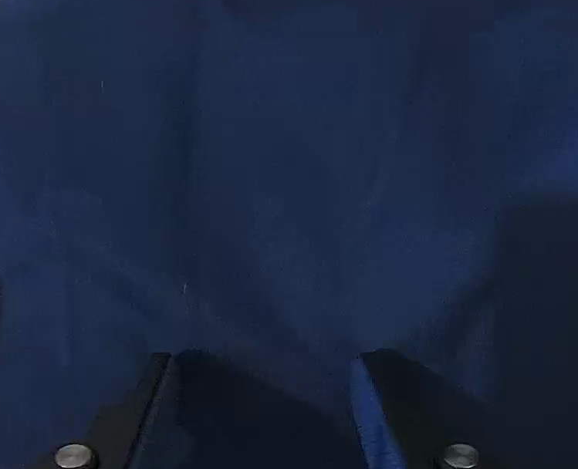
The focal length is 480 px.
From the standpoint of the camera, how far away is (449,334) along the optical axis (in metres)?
0.126

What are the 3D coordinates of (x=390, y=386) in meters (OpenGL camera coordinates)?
(0.024, -0.036, -0.106)

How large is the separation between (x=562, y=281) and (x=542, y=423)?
42 millimetres

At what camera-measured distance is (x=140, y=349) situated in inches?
5.53

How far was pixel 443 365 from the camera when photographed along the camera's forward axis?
0.124 metres

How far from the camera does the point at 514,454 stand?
11.3 centimetres

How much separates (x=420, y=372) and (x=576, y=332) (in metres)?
0.050

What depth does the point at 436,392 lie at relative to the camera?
0.122 metres

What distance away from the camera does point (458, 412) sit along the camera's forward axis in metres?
0.119

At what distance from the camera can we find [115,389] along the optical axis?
138mm

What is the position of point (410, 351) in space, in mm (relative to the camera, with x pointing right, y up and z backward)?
(34, -32, -127)

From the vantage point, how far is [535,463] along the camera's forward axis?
11.1 cm

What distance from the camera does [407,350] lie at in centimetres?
12.7

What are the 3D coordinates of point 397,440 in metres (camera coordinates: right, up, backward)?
(0.022, -0.040, -0.085)
